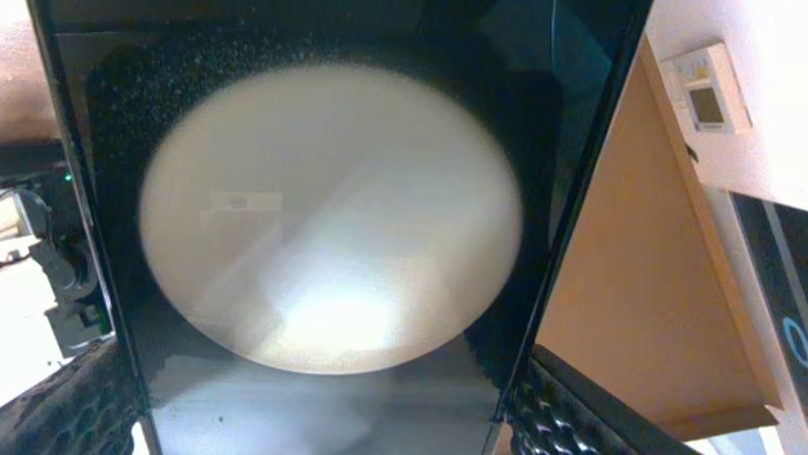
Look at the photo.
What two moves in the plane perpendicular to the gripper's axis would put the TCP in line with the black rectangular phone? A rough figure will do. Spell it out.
Right: one millimetre, up: thirty-six millimetres
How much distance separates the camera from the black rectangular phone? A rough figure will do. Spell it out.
Seventy-two millimetres
